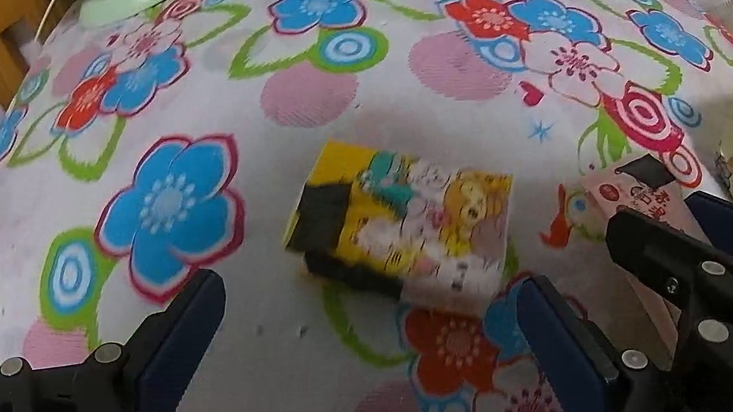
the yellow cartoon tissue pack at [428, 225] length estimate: 7 centimeters
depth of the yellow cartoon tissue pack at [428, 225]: 13 centimeters
